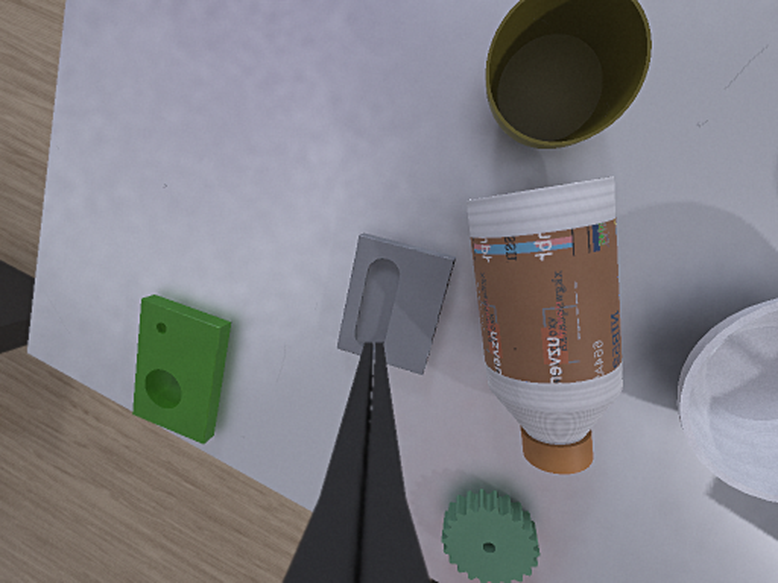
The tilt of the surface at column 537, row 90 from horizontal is 0 degrees.
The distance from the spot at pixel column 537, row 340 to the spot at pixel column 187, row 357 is 20.3 cm.
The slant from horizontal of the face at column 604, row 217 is 47 degrees.
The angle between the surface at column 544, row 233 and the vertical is 87 degrees.
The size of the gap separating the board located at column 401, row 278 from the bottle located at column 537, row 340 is 1.4 cm.
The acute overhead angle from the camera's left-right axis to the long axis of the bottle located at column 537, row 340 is 81 degrees.
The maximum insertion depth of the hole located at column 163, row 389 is 0.7 cm.
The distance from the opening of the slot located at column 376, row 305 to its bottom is 0.4 cm.
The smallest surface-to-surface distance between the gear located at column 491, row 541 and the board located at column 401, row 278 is 8.0 cm.
